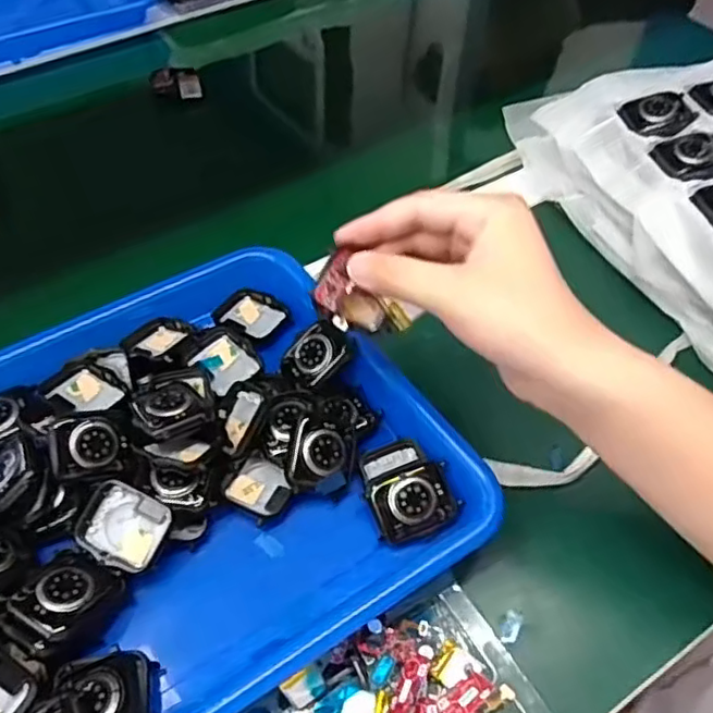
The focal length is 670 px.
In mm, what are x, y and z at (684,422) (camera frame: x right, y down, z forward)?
(138, 29, 287)

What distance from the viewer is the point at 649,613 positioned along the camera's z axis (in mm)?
337

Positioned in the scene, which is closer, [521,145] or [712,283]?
[712,283]

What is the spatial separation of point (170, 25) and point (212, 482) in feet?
1.97

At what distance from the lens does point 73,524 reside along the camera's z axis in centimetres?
31.9

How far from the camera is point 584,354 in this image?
286 mm

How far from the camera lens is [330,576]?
0.33m

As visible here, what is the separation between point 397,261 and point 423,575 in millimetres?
152

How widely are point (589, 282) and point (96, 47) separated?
1.825 feet

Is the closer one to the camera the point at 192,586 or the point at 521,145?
the point at 192,586

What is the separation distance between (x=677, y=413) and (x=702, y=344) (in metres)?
0.18

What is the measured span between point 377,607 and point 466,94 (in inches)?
34.98

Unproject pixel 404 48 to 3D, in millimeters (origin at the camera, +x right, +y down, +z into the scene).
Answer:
(126, -819, 1863)

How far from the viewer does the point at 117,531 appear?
1.064ft

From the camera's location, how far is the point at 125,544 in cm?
32.1

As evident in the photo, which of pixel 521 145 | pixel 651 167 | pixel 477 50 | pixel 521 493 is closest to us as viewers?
pixel 521 493

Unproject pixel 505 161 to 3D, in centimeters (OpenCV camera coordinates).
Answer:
(12.0, -15.6, 55.9)

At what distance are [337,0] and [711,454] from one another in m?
0.72

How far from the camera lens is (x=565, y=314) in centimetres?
29.1

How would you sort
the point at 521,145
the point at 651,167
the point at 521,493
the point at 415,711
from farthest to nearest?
the point at 521,145
the point at 651,167
the point at 521,493
the point at 415,711

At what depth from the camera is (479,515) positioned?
0.33m

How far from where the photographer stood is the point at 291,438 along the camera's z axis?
1.142 ft

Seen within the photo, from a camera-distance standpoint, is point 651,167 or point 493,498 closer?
point 493,498
